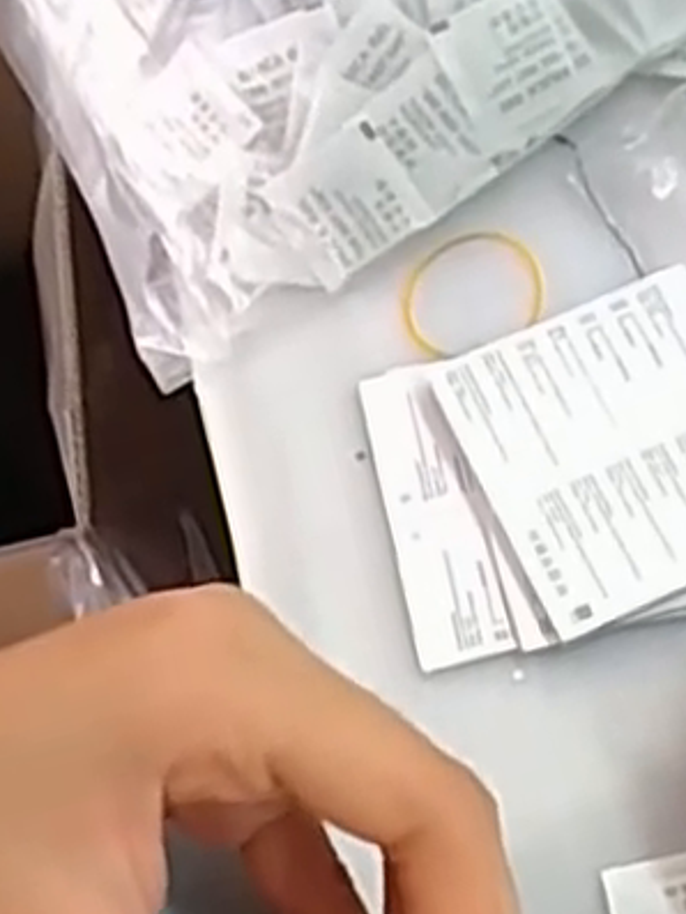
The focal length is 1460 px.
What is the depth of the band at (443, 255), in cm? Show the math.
Edges: (399, 319), (540, 264)
True size: about 5.0 cm
Apparent size = sqrt((540 - 399)^2 + (319 - 264)^2) = 151 px
Distance from the camera = focal length * true size / apparent size = 1460 * 5.0 / 151 = 48.3 cm
